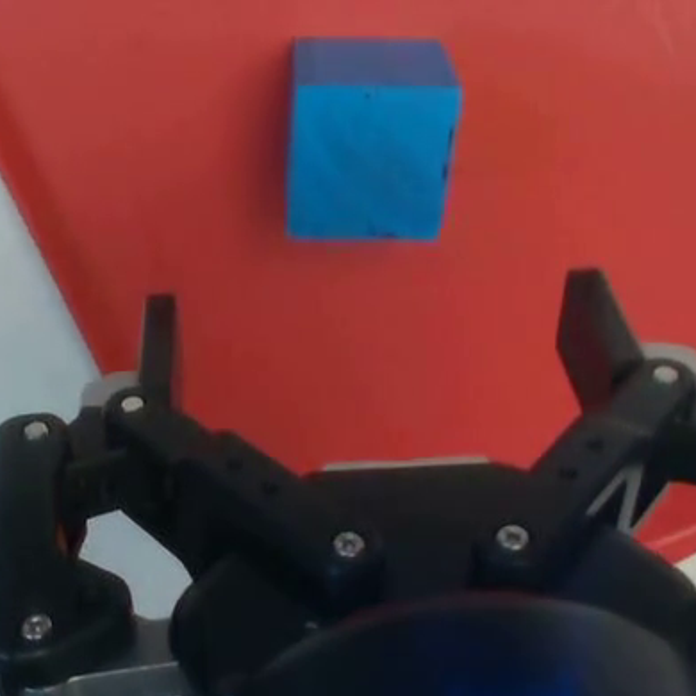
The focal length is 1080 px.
How about the blue cube, does it exceed 0.02 m across? Return a boolean. Answer: true
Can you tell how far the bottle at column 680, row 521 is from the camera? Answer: I can't answer that: there isn't a bottle in the photo.
Point to the red tray. Answer: column 641, row 198
